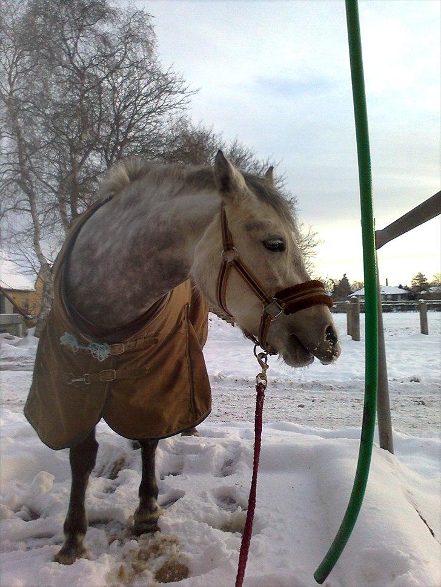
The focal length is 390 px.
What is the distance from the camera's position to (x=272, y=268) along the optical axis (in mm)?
1487

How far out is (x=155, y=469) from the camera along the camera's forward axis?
2.75 meters

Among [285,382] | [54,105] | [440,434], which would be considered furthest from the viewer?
[54,105]

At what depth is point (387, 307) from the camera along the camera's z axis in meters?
21.9

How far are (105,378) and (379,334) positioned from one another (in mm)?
1781

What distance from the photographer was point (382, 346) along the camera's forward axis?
2.58 metres

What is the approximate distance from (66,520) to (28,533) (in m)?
0.28

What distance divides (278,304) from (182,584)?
1.23m

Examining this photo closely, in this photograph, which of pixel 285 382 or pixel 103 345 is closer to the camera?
pixel 103 345

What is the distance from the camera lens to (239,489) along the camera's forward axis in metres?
2.39

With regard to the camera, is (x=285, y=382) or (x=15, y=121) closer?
(x=285, y=382)

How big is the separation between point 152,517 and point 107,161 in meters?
10.6

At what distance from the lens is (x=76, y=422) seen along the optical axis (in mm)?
1921

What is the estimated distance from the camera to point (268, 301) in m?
1.46

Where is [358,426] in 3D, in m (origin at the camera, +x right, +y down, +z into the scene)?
(1.37, 1.31, 3.87)

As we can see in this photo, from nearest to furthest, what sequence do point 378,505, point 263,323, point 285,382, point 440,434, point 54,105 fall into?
point 263,323 < point 378,505 < point 440,434 < point 285,382 < point 54,105

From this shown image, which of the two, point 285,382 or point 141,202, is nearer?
point 141,202

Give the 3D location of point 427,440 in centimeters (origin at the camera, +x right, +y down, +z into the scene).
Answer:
(173, 123, 327)

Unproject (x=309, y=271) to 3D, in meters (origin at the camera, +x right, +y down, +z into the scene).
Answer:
(0.38, -0.09, 1.66)

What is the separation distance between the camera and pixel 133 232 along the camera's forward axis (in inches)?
74.4

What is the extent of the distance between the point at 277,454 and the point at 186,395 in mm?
914

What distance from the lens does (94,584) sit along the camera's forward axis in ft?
5.32

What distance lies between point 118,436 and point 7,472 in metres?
0.88
